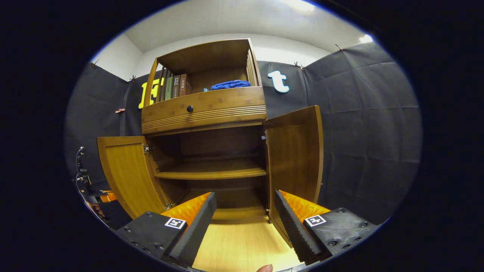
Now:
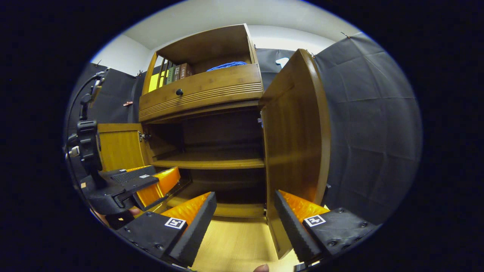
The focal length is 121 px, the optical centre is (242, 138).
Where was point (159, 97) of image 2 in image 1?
[165, 110]
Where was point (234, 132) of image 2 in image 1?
[230, 143]
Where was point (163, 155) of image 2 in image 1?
[164, 167]
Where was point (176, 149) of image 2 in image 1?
[175, 159]
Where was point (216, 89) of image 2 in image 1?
[226, 109]
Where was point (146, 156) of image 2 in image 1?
[150, 168]
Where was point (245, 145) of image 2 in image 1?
[241, 155]
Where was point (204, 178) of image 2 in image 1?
[202, 186]
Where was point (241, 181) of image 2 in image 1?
[237, 187]
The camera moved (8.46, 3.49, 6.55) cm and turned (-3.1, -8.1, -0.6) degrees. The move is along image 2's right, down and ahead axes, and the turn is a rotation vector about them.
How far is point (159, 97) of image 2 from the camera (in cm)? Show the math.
Same point in image 1: (165, 110)
Lens distortion: too large to triangulate
Depth by eye: about 37.6 cm
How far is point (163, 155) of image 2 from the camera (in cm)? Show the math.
Same point in image 1: (164, 167)
Lens distortion: too large to triangulate
Depth by eye: about 55.4 cm
